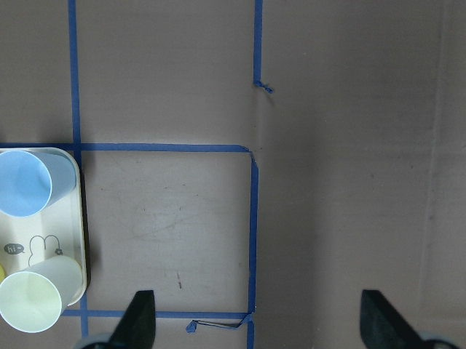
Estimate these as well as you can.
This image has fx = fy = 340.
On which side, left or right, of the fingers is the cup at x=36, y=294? left
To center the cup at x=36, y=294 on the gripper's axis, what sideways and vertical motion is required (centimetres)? left by 28.2, then down by 13.5
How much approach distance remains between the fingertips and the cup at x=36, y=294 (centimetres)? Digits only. 27.8
